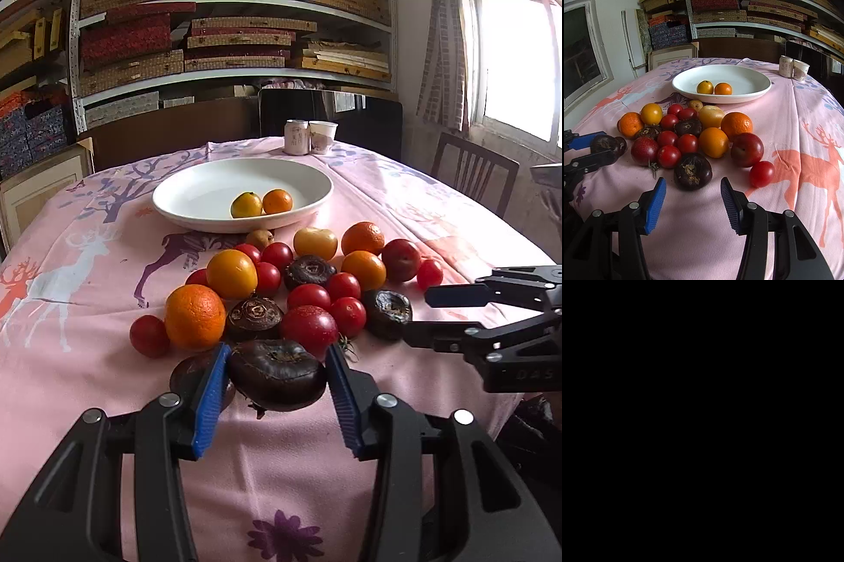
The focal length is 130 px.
[INFO] the red plum located at [746, 149] → the cherry tomatoes located at [669, 156] length: 9 cm
[INFO] which nearer the cherry tomatoes located at [669, 156] or point [699, 103]: the cherry tomatoes located at [669, 156]
[INFO] line length point [704, 40] to the small tomato located at [761, 174]: 145 cm
[INFO] the small tomato located at [761, 174] camera range: 13 cm
[INFO] camera depth of the red plum located at [746, 149]: 14 cm
[INFO] point [755, 179] depth: 13 cm
[INFO] lens-to-point [704, 40] distance: 109 cm
[INFO] depth at point [689, 117]: 22 cm
